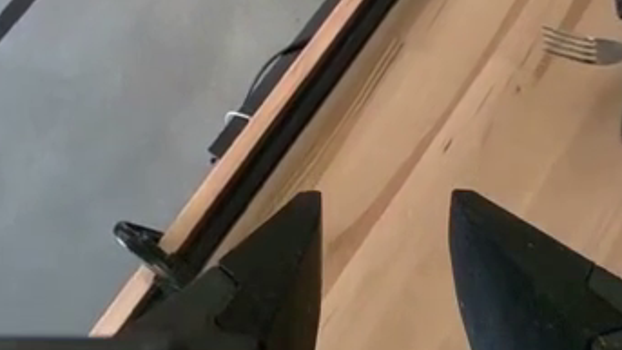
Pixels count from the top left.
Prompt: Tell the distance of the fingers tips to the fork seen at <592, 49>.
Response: Approx. 42 centimeters

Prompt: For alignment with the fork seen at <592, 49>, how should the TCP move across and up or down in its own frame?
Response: Right 19 centimeters / down 6 centimeters

